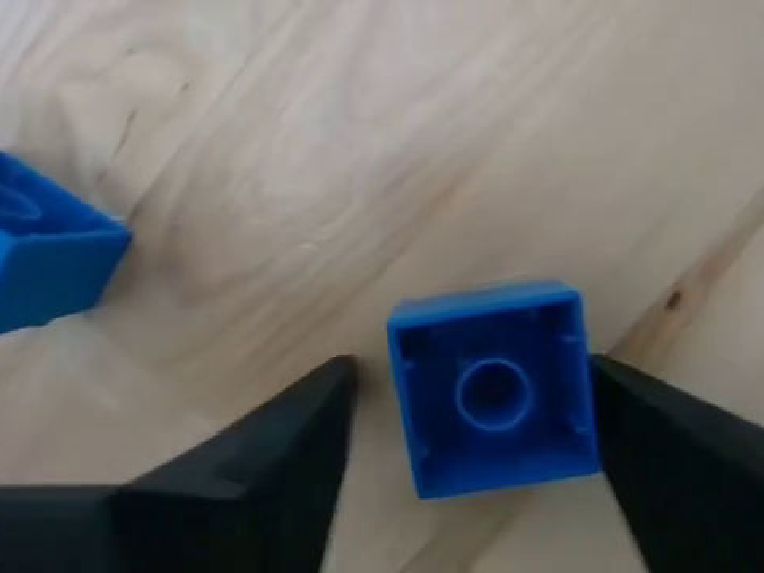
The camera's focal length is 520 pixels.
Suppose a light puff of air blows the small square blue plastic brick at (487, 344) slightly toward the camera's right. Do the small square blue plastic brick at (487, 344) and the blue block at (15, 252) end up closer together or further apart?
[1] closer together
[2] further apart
[2]
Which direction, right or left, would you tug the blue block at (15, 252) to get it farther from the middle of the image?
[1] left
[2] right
[1]
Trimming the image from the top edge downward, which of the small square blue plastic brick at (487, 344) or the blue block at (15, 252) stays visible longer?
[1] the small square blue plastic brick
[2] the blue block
[1]
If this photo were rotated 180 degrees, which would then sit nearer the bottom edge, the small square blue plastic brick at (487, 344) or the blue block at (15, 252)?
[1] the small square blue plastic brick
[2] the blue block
[2]
